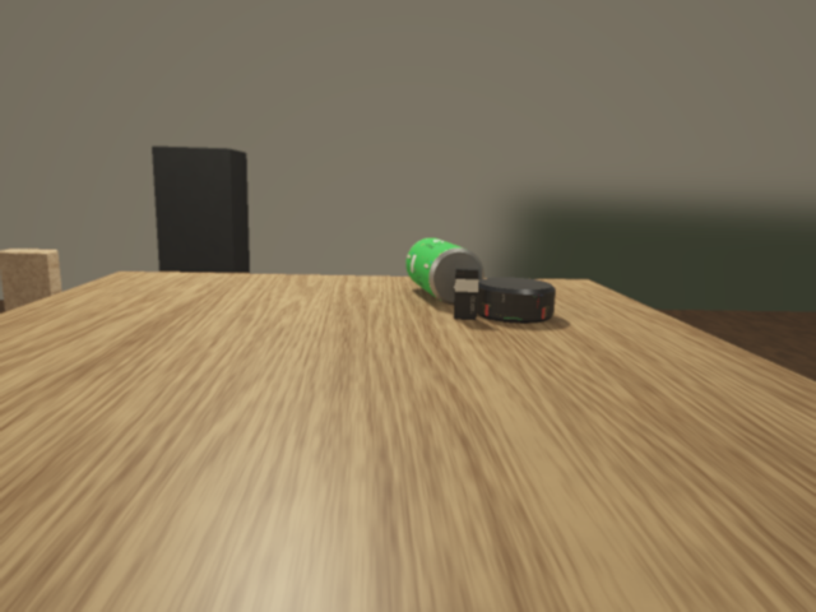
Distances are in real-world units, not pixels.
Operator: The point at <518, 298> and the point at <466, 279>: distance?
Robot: 56 millimeters
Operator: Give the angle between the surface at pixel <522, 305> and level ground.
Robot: 90°
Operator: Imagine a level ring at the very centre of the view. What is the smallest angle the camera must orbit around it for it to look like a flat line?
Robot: 12°
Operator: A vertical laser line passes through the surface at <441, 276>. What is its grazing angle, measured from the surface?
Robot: 0°
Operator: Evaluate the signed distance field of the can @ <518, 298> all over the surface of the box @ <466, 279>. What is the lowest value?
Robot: 6 millimeters
